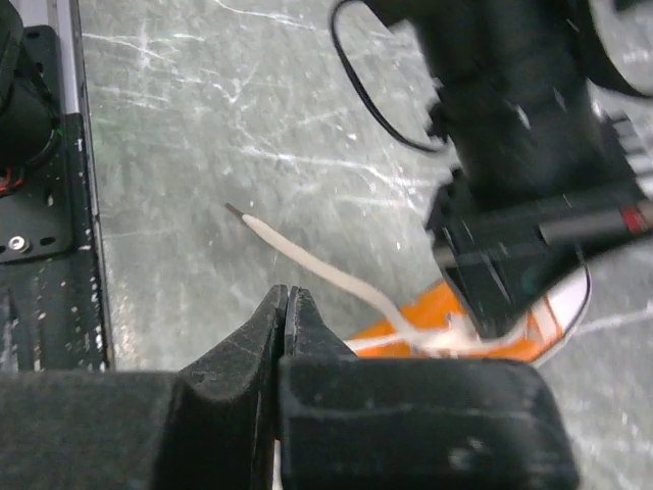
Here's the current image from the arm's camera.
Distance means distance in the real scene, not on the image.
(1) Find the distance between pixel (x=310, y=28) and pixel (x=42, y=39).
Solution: Measured point to point, pixel (x=310, y=28) and pixel (x=42, y=39) are 9.0in apart.
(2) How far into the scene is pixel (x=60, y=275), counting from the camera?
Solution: Measured from the camera, pixel (x=60, y=275) is 12.6in away.
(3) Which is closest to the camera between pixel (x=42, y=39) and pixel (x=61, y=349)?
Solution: Of pixel (x=61, y=349) and pixel (x=42, y=39), the one nearer the lens is pixel (x=61, y=349).
